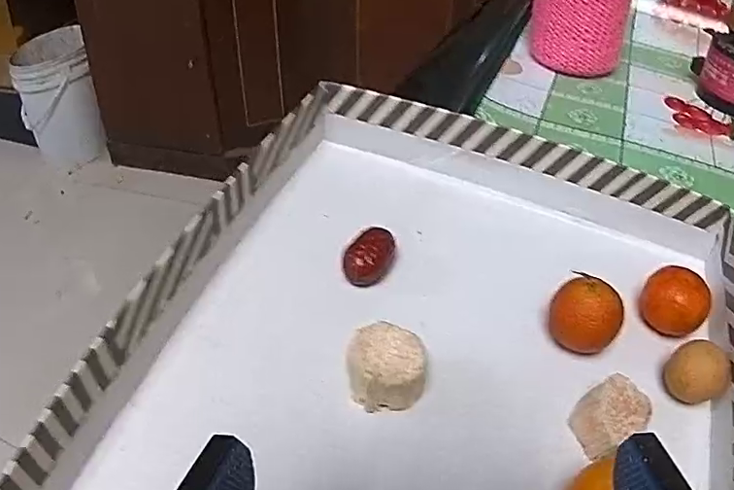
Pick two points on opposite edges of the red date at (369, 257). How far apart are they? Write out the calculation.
True size: about 2.8 cm
Edges: (347, 282), (391, 233)
Size in pixels = sqrt((391 - 347)^2 + (282 - 233)^2) = 66 px
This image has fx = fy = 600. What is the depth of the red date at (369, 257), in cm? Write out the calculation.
Distance from the camera = focal length * true size / size in pixels = 600 * 2.8 / 66 = 25.5 cm
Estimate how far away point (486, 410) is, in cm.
21.7
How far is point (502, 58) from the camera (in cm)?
44.9
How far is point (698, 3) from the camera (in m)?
0.509
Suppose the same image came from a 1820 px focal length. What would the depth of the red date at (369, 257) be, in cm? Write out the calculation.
Distance from the camera = focal length * true size / size in pixels = 1820 * 2.8 / 66 = 77.2 cm
